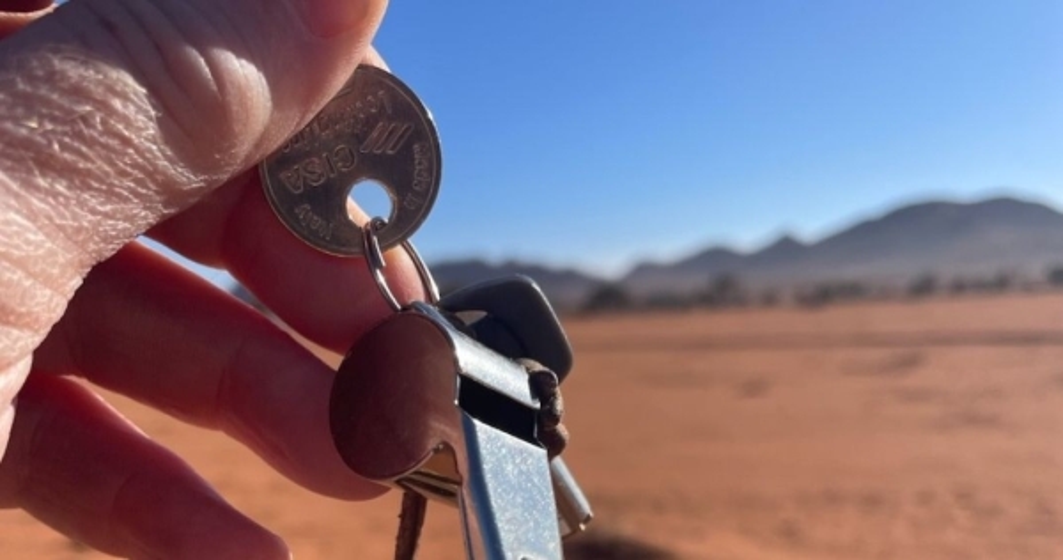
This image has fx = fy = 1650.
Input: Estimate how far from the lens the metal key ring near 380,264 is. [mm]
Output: 221
